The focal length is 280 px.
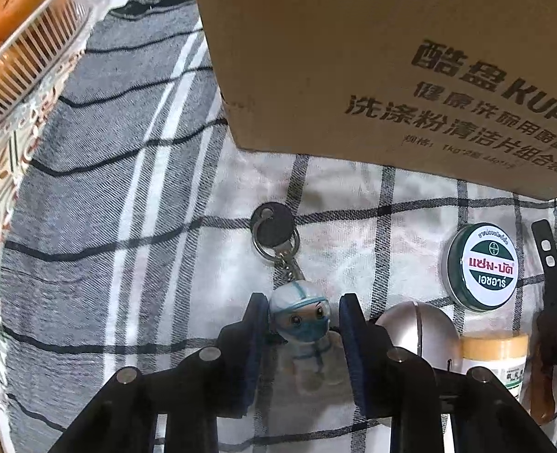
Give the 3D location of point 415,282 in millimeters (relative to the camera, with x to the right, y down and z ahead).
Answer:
(71, 30, 134)

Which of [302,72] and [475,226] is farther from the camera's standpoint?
[475,226]

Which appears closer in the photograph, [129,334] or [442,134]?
[442,134]

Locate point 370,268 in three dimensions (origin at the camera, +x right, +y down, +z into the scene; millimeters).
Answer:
(46, 21, 137)

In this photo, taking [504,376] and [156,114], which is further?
[156,114]

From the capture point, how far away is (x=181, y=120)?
16.1 cm

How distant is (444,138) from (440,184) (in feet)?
0.156

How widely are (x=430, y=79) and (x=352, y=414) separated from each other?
15.2 centimetres

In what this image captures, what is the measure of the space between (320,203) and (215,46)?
9.3 cm

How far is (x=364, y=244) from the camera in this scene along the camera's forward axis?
5.51 inches

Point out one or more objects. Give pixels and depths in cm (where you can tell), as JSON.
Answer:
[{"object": "yellow lid", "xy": [495, 355], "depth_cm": 8.9}, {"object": "checked cloth", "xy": [131, 240], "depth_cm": 14.3}, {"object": "white basket", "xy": [7, 102]}, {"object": "round green-and-white balm tin", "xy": [484, 268], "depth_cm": 11.6}, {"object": "masked-figure keychain", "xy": [307, 323], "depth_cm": 10.6}, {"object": "dark round key fob", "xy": [272, 224], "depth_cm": 13.8}]

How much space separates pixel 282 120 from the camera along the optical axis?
0.119 metres

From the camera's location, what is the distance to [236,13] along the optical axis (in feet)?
0.207

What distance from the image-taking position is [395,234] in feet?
0.462

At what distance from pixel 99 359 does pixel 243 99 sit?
156mm

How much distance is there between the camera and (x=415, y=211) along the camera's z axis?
0.471 ft

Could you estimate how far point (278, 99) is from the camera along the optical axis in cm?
10.4

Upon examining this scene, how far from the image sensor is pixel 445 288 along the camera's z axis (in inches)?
5.18
